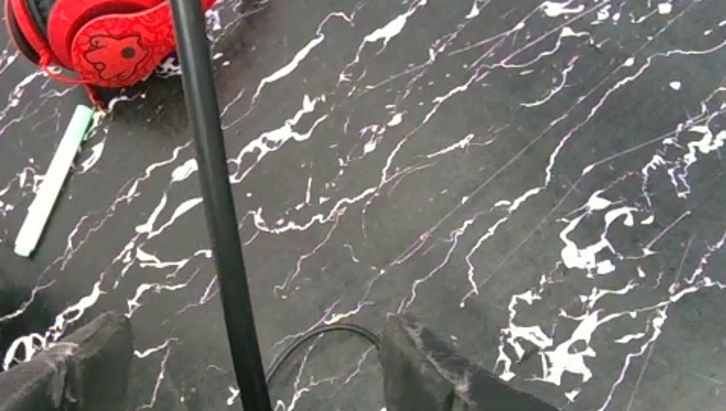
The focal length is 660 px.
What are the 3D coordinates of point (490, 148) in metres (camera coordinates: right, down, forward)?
(0.069, -0.031, 0.377)

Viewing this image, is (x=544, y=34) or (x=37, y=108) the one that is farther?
(x=37, y=108)

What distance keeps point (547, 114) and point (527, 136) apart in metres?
0.016

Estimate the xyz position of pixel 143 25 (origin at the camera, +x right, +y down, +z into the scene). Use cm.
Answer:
(-14.8, -12.1, 43.8)

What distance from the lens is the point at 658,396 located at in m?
0.300

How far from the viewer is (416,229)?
37.1 centimetres

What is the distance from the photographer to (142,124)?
47.6 cm

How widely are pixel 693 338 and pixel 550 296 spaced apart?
2.47 inches

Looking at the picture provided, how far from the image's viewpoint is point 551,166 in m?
0.362

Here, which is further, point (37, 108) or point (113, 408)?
point (37, 108)

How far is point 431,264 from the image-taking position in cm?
35.9

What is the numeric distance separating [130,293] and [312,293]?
0.427 ft

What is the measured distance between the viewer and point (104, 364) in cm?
10.2

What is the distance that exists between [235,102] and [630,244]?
0.866 ft

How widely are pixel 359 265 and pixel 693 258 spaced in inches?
6.38

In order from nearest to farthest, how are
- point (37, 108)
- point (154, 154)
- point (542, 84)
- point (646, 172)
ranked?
1. point (646, 172)
2. point (542, 84)
3. point (154, 154)
4. point (37, 108)

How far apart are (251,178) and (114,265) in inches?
4.39

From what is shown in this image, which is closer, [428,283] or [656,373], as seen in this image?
[656,373]

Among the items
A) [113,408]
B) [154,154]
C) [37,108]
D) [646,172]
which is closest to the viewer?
[113,408]

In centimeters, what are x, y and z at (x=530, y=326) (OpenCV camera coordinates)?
(8.0, 5.9, 33.0)

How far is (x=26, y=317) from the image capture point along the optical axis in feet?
1.431

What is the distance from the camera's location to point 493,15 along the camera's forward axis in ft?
1.359

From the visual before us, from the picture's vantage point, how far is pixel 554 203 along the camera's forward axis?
1.156ft
